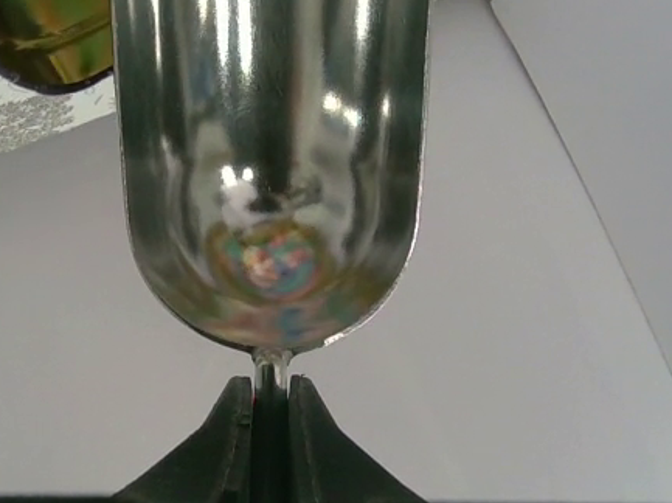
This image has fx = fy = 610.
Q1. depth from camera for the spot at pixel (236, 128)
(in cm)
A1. 11.9 centimeters.

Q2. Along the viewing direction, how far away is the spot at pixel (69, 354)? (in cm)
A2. 33.2 centimeters.

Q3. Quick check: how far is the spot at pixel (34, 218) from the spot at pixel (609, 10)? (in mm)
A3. 426 millimeters.

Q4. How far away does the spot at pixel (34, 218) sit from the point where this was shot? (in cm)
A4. 33.4 centimeters.

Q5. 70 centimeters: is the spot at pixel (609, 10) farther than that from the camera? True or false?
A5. False.

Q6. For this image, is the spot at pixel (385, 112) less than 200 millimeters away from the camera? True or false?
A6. True.

